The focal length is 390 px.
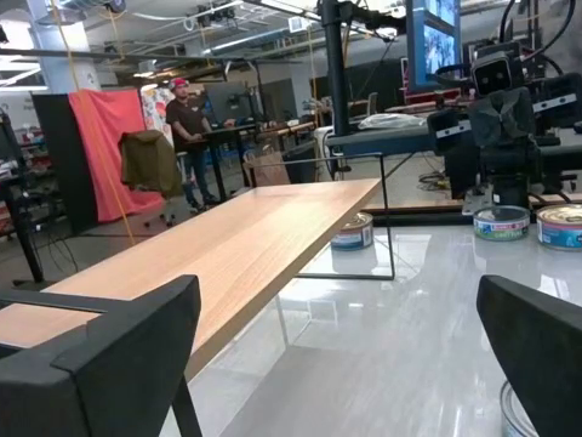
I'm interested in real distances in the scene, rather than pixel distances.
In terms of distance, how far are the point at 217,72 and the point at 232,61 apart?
0.878 feet

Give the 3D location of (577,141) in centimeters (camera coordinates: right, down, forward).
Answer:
(69.5, -18.7, 91.8)

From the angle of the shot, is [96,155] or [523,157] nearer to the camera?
[523,157]

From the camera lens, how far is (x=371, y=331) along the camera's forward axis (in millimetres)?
442

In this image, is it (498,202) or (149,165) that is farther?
(149,165)

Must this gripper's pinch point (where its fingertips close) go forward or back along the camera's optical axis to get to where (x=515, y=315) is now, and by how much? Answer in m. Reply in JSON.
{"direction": "back", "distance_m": 0.021}

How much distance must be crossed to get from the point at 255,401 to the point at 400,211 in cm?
54.9

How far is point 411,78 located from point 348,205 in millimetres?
753

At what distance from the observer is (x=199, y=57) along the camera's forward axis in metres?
4.78

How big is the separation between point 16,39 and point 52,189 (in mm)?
1800

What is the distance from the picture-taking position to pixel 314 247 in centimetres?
32.8

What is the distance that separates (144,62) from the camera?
4956mm

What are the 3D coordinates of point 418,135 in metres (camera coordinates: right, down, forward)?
(0.349, -0.226, 1.057)

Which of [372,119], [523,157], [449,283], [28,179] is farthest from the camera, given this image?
[28,179]

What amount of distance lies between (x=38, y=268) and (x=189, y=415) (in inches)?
139.64

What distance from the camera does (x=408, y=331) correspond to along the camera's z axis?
429 mm

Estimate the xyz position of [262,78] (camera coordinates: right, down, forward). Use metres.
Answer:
(-0.338, -1.691, 4.771)

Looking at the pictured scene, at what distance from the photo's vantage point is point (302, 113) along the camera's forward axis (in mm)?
4847

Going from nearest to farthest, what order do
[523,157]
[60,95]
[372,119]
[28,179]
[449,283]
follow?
[449,283]
[523,157]
[372,119]
[28,179]
[60,95]

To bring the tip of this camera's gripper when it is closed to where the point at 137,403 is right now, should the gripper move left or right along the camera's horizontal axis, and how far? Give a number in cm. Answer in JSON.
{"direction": "left", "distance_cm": 4.4}

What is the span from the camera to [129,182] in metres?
4.65

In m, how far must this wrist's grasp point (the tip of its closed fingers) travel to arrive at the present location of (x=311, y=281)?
0.49

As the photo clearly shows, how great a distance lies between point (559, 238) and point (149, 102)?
225.69 inches

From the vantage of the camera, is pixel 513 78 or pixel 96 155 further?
pixel 96 155

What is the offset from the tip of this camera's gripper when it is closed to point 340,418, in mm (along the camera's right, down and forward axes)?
(28, 149, 219)

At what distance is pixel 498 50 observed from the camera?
1.780 feet

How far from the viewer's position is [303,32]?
4.69m
